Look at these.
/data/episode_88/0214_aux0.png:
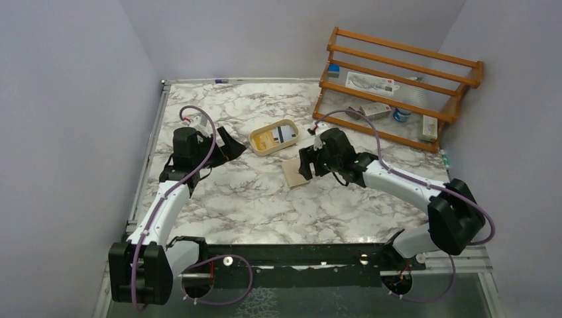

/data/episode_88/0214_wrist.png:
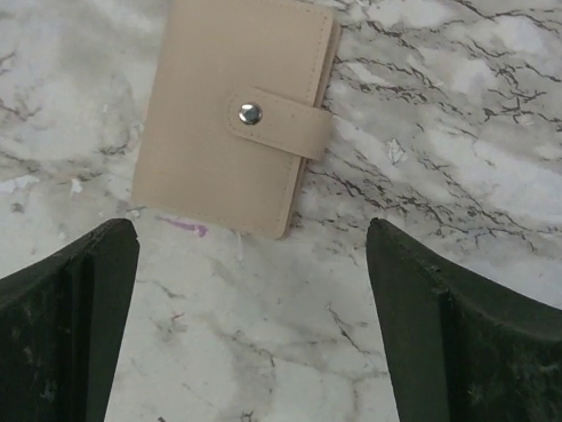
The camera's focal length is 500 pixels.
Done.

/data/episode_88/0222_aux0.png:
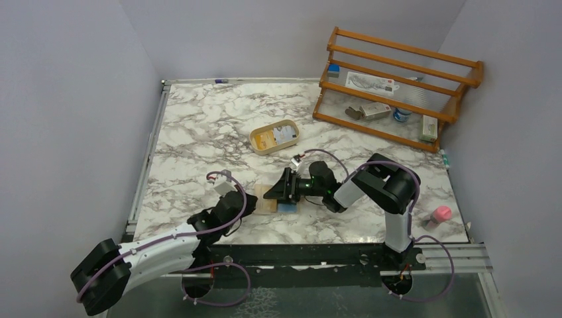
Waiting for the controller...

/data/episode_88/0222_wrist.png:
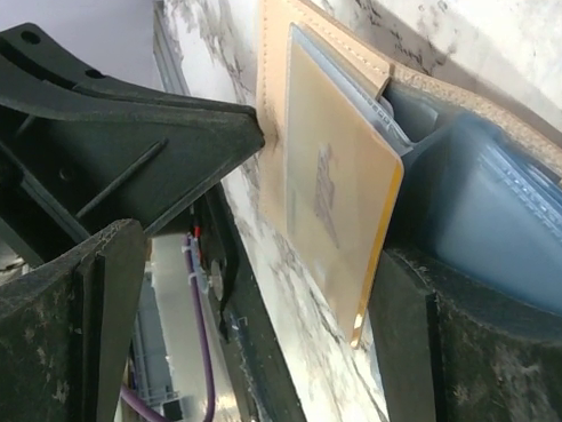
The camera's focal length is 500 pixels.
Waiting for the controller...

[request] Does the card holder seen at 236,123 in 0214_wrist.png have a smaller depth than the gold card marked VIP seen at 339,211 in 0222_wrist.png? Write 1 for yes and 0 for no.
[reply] 0
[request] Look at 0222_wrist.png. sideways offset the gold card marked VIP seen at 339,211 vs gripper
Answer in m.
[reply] Right by 0.025 m.
